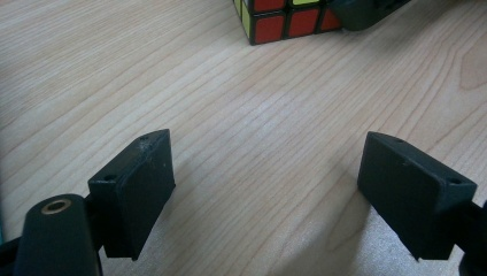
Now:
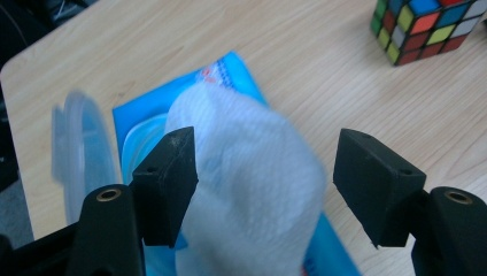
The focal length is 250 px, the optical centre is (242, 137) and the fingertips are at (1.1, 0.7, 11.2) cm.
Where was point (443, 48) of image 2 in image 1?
[319, 26]
